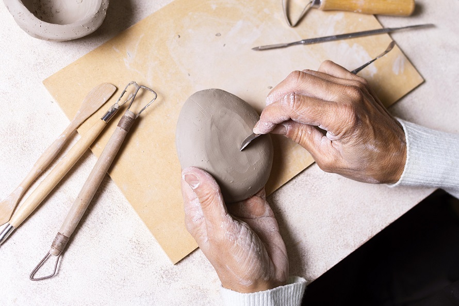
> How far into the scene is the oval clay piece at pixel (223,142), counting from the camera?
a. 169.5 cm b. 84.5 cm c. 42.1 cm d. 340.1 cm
c. 42.1 cm
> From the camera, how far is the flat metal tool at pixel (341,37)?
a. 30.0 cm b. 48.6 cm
b. 48.6 cm
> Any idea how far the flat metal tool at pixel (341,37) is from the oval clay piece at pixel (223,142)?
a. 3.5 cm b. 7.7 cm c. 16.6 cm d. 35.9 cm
c. 16.6 cm
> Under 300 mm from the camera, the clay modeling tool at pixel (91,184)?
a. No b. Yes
a. No
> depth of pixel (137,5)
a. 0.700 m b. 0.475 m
b. 0.475 m
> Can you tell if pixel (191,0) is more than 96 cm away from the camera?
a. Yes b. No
b. No
